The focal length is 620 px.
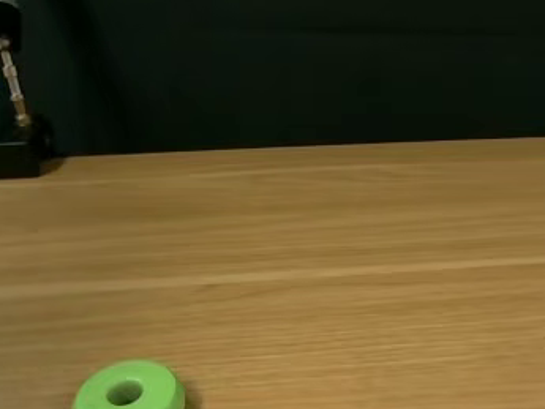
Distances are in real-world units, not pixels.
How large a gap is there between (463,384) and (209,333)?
150 millimetres

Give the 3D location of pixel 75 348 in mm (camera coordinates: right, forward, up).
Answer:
(-115, 365, -84)

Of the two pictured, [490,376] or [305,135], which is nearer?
[490,376]

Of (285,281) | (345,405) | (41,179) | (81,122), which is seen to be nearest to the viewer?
(345,405)

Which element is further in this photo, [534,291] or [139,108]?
[139,108]

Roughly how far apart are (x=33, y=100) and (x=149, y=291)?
406mm

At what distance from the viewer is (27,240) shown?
48.3 cm

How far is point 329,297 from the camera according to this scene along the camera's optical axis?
391 millimetres

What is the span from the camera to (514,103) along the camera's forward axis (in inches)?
26.87

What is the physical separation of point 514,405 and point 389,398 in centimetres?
6.4

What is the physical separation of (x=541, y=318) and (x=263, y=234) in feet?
0.68

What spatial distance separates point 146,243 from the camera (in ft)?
1.53

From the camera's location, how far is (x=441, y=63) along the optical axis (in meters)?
0.67

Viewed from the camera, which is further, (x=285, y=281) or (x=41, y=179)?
(x=41, y=179)

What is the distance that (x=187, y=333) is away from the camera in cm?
36.9

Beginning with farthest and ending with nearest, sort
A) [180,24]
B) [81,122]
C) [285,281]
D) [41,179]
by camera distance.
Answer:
[81,122] > [180,24] > [41,179] > [285,281]

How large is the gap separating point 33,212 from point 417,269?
31.7 centimetres

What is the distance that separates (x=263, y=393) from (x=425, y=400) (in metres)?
0.09

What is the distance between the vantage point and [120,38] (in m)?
0.69

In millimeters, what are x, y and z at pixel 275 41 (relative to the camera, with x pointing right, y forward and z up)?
(5, 677, 175)

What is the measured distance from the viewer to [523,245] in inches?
17.05

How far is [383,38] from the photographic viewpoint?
66.6 cm

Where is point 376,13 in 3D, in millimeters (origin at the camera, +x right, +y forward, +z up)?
(111, 656, 202)
